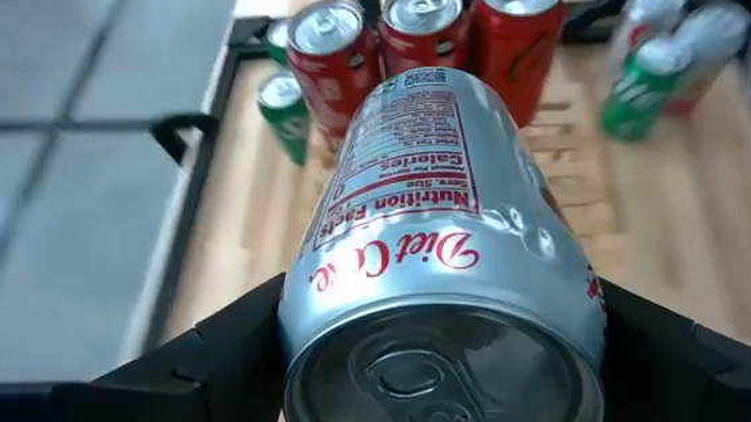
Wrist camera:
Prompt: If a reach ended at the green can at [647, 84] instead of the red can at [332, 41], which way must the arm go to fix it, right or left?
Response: Left.

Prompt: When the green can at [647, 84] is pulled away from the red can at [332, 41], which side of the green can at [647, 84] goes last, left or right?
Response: Left.

